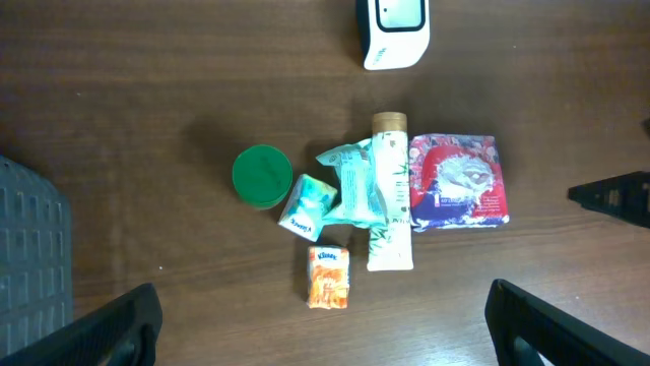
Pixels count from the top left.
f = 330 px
open gripper how much for the green screw lid? Measure in inches. Number only.
2.6
